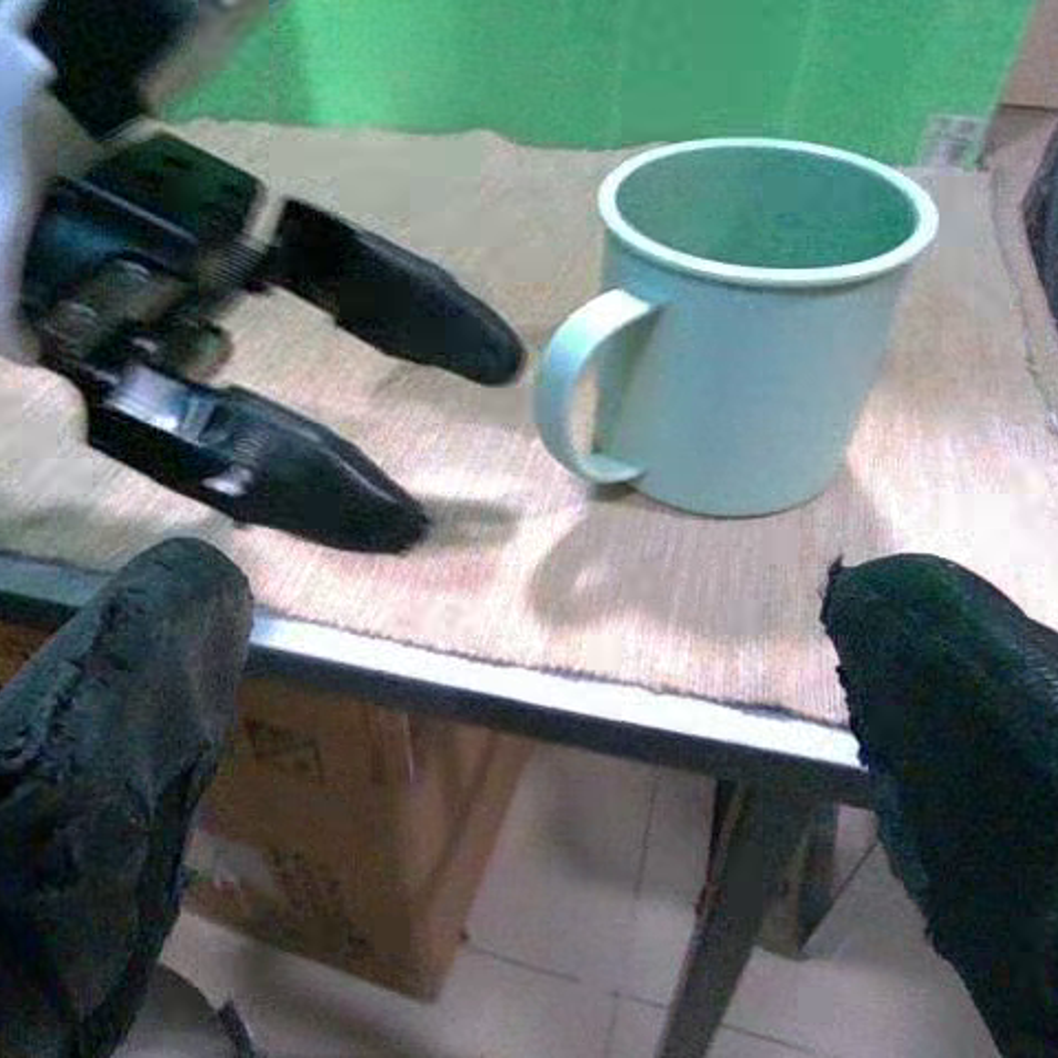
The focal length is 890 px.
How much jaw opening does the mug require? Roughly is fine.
8 cm

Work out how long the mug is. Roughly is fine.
11 cm

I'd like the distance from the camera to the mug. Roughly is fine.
21 cm

